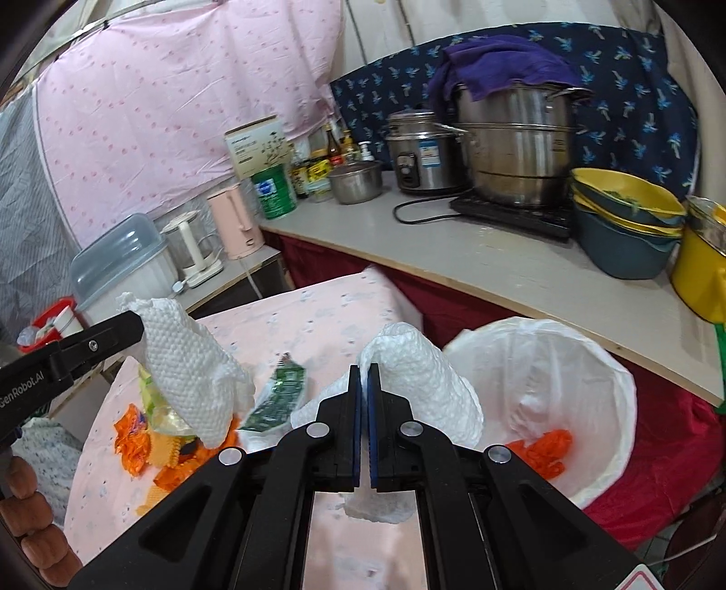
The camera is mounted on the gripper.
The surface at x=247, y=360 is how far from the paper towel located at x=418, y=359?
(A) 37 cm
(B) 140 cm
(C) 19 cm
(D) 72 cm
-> (A)
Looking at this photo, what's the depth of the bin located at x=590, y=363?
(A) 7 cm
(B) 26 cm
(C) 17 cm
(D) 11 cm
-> (B)
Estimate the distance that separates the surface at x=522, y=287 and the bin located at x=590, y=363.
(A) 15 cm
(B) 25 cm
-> (A)
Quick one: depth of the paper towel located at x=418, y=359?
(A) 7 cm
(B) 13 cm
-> (B)
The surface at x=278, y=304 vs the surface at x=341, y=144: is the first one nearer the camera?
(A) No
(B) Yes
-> (B)
